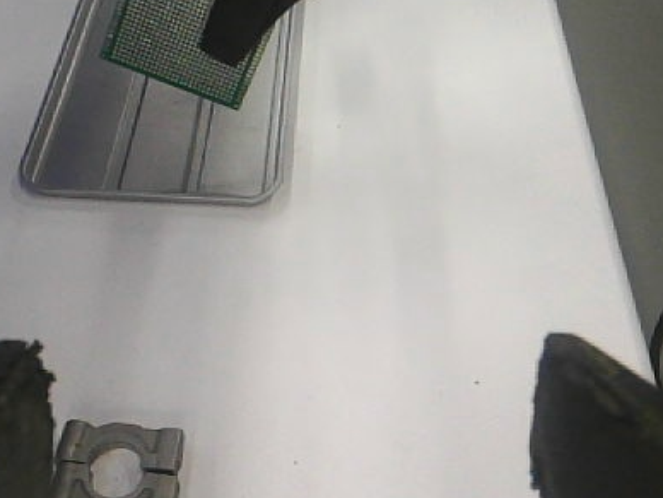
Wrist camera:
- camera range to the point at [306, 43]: 54.7 centimetres.
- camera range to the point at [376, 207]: 46.3 centimetres.
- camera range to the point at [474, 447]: 38.1 centimetres.
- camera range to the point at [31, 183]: 45.3 centimetres.
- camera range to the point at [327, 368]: 40.1 centimetres.
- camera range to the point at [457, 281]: 43.5 centimetres.
